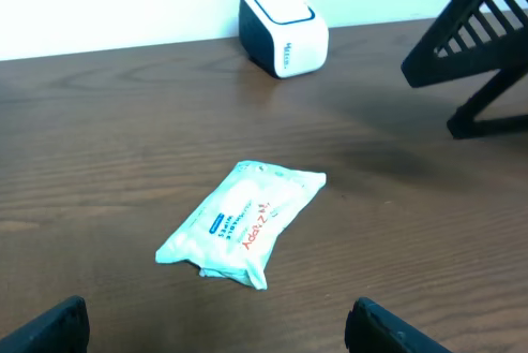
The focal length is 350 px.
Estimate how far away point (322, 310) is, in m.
0.231
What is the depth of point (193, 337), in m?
0.217
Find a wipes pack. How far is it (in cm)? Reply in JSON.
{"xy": [224, 239], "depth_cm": 24.4}
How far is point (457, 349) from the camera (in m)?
0.212
